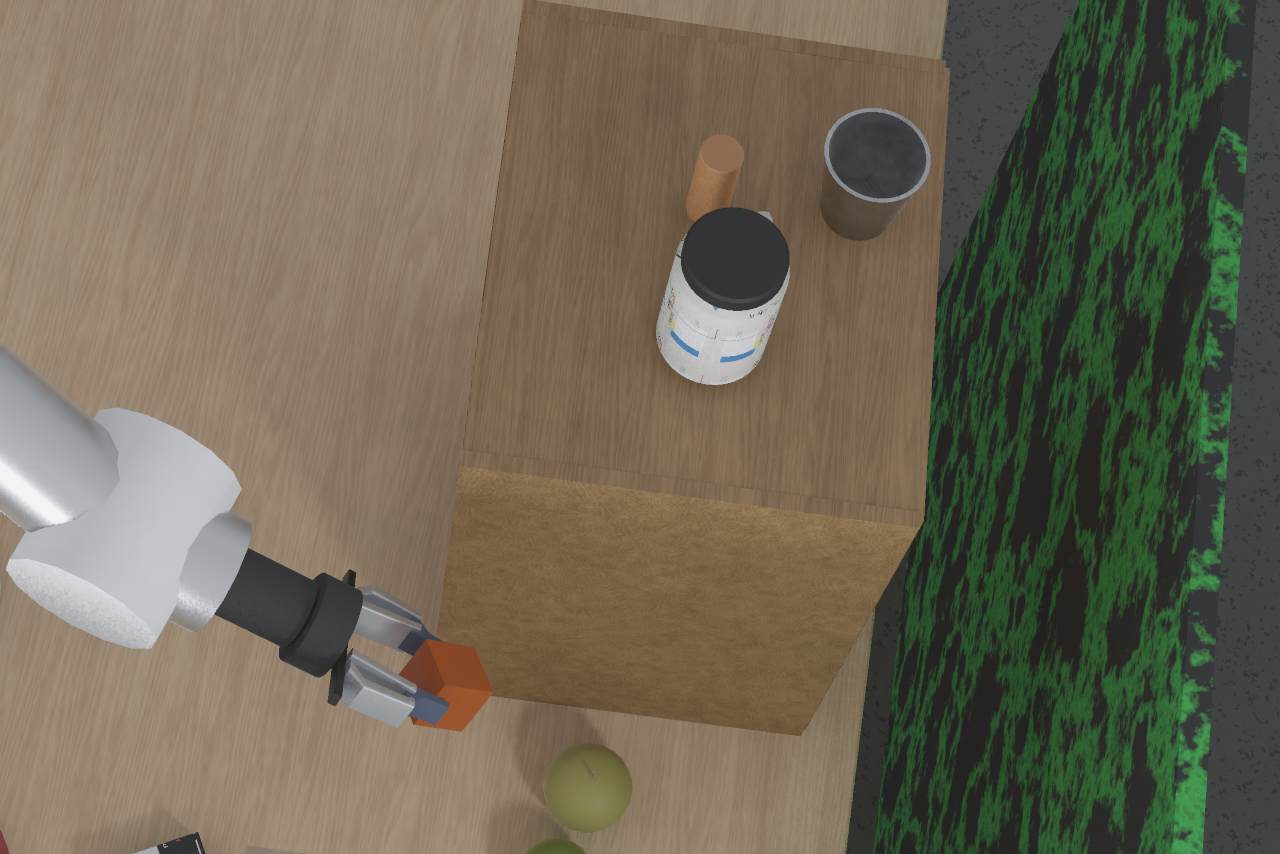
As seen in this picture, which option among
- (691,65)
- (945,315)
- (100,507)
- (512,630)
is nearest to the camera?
(100,507)

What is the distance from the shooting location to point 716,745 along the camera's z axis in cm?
221.3

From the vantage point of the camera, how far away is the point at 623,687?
2.156 metres

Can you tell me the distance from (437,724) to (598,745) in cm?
36.2

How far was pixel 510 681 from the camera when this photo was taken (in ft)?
7.119

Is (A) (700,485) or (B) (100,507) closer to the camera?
(B) (100,507)

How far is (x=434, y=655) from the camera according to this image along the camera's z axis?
5.893ft

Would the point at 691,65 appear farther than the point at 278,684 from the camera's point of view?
No

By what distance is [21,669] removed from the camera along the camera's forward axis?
217.2cm

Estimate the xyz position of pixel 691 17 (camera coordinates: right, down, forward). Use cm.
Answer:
(4.8, -37.9, 249.5)

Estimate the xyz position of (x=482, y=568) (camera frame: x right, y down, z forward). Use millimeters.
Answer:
(-114, 102, 1947)

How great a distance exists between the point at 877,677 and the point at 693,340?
1.338 meters

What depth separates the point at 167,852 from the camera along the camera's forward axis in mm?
2096

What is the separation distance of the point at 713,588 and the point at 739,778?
0.317m

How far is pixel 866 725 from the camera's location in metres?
3.018

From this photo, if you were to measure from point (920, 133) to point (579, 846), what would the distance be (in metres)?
0.649

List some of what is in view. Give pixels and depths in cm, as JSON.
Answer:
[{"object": "jar", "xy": [723, 296], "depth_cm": 171.3}, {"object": "cylinder", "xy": [714, 175], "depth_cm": 181.1}]

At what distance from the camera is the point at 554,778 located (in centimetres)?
213.1
